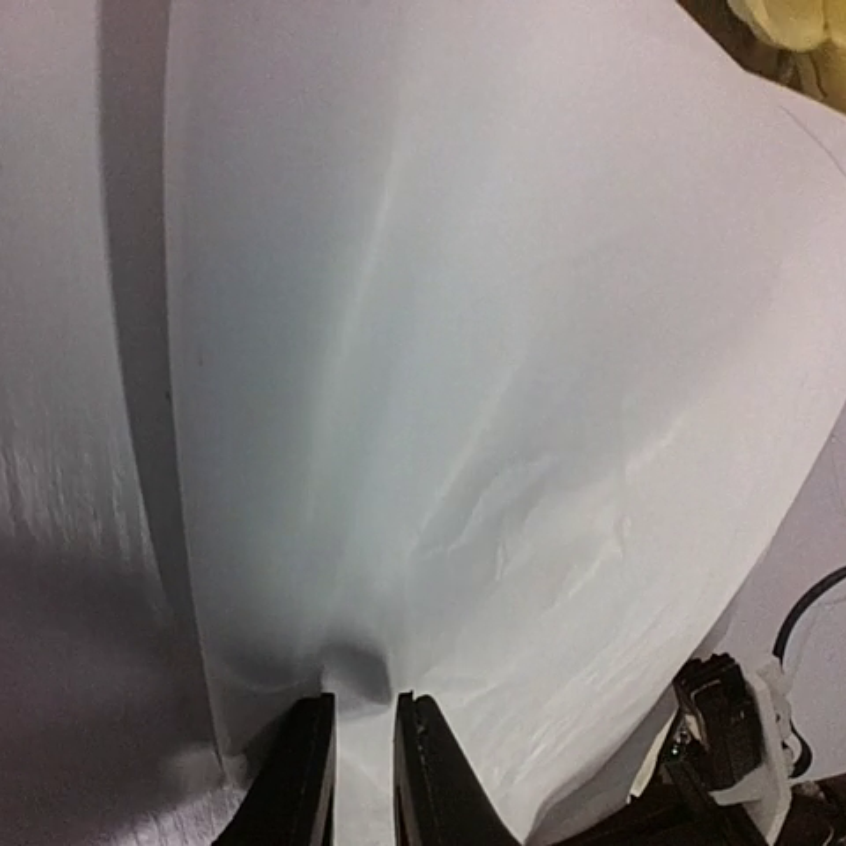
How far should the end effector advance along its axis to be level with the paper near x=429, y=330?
Around 3.4 centimeters forward.
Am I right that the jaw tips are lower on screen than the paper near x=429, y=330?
Yes.
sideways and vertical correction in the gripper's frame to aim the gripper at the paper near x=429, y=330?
Move 0.9 centimeters right and 5.6 centimeters up.
